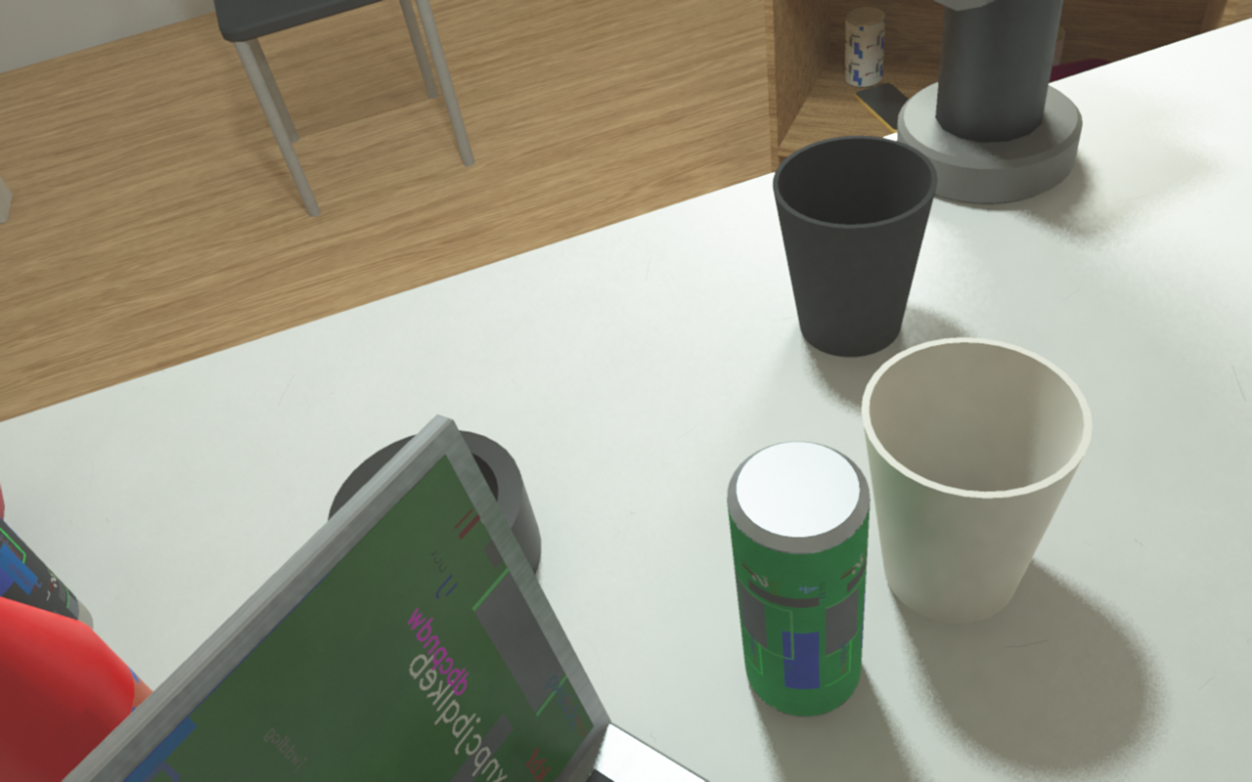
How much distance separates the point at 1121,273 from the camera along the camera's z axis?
62.4 cm

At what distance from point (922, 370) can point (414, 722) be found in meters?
0.263

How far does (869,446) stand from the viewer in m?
0.420

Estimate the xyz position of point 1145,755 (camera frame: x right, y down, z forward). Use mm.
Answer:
(217, 152, 418)

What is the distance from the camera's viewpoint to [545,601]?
1.297ft

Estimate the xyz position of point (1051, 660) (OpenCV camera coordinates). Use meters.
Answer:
(0.193, 0.122, 0.453)

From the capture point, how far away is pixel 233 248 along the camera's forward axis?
7.502 ft

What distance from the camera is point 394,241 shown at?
7.270 feet

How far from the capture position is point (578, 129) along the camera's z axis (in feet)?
8.015

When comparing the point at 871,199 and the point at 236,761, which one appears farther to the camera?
the point at 871,199

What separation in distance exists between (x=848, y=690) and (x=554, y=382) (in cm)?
27.0

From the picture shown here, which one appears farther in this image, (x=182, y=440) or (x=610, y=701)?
(x=182, y=440)

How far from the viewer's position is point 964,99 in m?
0.668

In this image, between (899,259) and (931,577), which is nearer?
(931,577)

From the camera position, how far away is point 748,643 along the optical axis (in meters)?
0.430

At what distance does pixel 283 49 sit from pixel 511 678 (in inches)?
118.93

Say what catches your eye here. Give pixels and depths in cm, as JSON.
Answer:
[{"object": "cup", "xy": [968, 444], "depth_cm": 47.9}]

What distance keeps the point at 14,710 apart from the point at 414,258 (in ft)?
6.209
